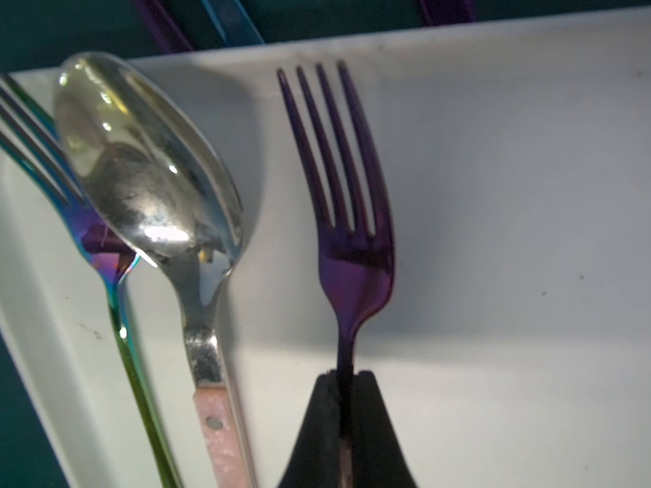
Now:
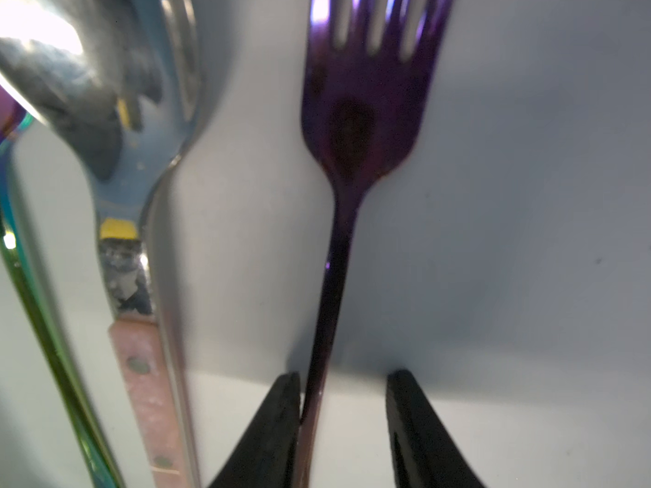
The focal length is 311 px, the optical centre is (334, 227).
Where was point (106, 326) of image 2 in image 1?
[191, 394]
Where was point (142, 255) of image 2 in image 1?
[213, 338]
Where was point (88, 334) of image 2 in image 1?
[175, 405]
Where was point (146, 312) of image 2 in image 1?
[218, 379]
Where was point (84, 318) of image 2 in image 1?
[171, 392]
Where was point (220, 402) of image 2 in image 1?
[277, 452]
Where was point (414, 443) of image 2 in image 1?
on the gripper
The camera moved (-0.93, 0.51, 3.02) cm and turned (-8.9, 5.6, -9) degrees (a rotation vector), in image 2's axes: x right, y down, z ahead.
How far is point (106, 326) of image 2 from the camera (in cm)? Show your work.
Match in image 1: (191, 394)
Lens distortion: small, but non-square pixels can throw off triangulation
Depth ≈ 9.1 cm
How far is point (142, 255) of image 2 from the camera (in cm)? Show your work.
Match in image 1: (213, 338)
Lens distortion: small, but non-square pixels can throw off triangulation
Depth ≈ 7.4 cm
